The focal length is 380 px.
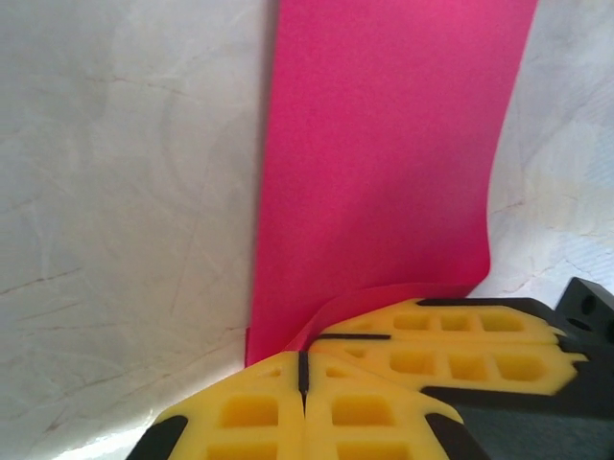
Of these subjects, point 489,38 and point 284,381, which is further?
point 489,38

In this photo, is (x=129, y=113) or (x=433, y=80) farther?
(x=433, y=80)

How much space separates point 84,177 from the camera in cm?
6.3

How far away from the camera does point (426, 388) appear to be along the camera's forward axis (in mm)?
81

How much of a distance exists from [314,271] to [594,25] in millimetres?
145

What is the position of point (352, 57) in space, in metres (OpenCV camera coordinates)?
(0.012, -0.040, 0.085)

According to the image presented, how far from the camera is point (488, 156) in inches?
5.10

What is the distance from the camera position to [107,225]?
68 millimetres

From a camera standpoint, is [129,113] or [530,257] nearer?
[129,113]

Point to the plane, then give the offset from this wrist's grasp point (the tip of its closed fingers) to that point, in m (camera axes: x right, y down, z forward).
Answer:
(384, 144), offset (0.021, -0.058, 0.007)

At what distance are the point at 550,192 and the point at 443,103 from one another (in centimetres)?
9.8

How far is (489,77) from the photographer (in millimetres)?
115

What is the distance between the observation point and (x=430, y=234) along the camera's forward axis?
0.409ft

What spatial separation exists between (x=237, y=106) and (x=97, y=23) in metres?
0.026

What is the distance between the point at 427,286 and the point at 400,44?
78 mm

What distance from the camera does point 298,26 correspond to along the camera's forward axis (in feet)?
0.247

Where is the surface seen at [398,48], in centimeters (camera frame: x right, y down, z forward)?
(2.4, -4.5, 9.2)

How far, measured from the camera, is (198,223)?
7.8 centimetres
